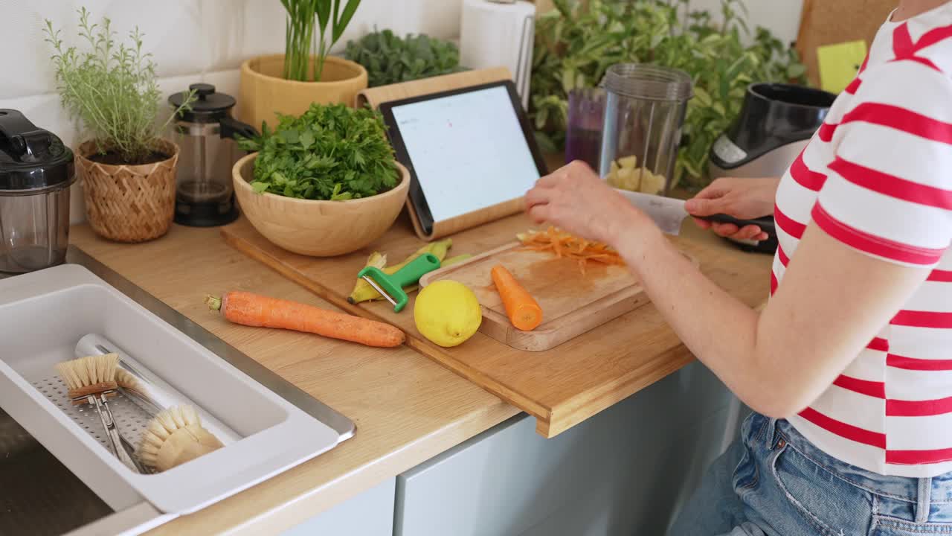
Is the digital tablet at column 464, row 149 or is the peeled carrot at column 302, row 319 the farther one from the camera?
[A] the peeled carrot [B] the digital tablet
[B] the digital tablet
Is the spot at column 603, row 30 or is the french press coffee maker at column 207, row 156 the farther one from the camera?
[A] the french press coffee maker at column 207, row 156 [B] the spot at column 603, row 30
[B] the spot at column 603, row 30
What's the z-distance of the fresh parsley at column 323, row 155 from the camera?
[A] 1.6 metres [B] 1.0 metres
[A] 1.6 metres
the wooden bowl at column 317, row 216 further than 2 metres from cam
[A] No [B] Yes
[A] No
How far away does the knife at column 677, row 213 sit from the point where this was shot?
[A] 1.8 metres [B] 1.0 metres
[A] 1.8 metres
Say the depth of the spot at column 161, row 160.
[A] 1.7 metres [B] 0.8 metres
[A] 1.7 metres
